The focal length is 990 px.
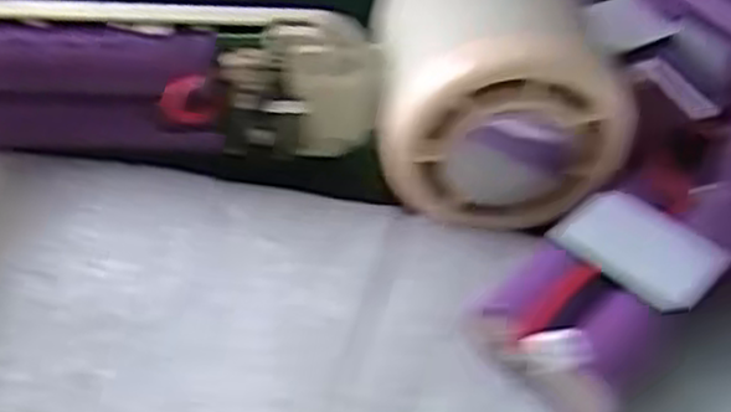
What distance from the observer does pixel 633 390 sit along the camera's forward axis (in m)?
0.20

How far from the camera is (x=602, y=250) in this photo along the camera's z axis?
20.8 centimetres

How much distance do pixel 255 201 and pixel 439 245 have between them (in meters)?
0.05

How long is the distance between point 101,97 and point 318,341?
0.08 metres

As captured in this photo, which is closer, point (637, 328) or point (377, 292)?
point (637, 328)

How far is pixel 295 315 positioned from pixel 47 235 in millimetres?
64

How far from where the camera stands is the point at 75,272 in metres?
0.23

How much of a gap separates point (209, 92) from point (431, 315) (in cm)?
7.6

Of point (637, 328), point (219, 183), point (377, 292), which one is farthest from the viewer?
point (219, 183)

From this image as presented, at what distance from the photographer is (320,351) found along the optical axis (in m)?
0.21

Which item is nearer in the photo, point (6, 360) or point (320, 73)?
point (6, 360)

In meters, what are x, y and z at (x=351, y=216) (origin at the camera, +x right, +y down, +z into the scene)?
(-0.003, 0.003, 0.242)

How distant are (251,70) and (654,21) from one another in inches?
4.68

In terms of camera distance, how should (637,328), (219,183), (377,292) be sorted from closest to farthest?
1. (637,328)
2. (377,292)
3. (219,183)

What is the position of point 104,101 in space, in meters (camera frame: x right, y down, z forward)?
(-0.064, -0.026, 0.246)

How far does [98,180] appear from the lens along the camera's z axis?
0.821 ft

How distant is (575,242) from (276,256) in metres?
0.07

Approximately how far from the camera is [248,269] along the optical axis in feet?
0.75

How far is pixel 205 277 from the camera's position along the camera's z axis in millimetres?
226

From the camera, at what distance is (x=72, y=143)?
0.26 metres

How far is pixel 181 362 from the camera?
21.2 centimetres

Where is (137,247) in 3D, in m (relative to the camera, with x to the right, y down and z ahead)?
(-0.053, 0.010, 0.232)

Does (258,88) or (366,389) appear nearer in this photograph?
(366,389)
